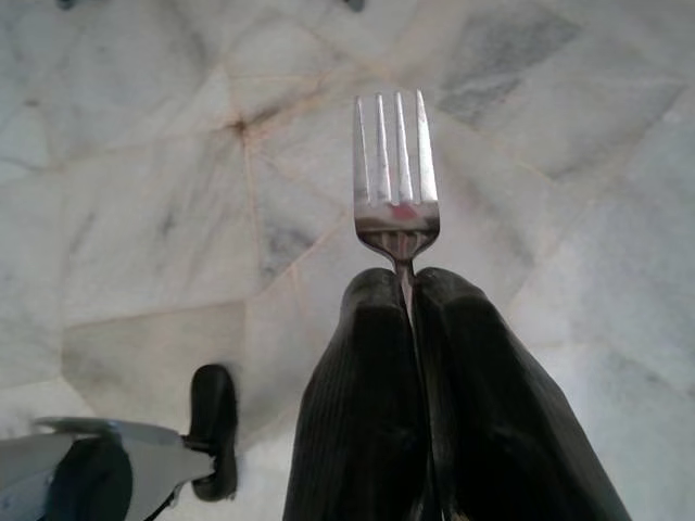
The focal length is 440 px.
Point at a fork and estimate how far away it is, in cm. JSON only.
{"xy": [397, 219], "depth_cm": 11.7}
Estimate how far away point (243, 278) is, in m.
0.733
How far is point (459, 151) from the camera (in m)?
0.716
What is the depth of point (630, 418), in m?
0.596
